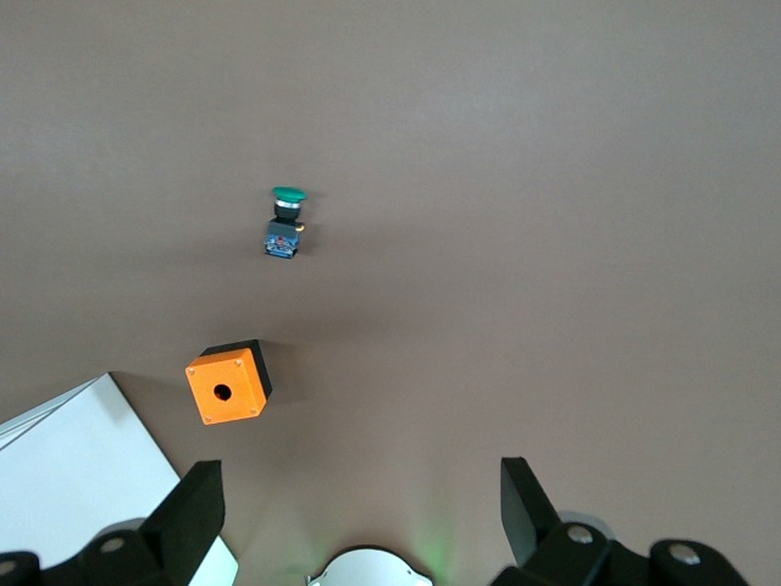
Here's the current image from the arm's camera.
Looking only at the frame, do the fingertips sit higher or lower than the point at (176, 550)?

higher

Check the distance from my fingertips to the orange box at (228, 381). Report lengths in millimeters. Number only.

439

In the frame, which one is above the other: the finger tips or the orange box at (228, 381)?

the orange box at (228, 381)

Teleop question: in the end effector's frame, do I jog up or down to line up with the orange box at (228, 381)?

down

